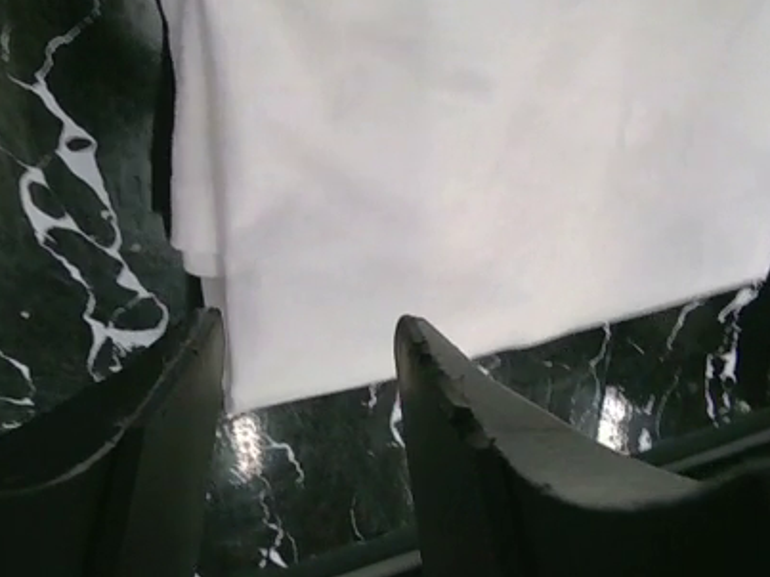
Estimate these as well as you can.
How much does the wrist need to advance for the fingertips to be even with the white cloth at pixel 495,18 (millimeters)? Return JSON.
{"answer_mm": 104}
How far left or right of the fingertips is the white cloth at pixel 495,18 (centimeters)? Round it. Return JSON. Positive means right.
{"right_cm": 5}
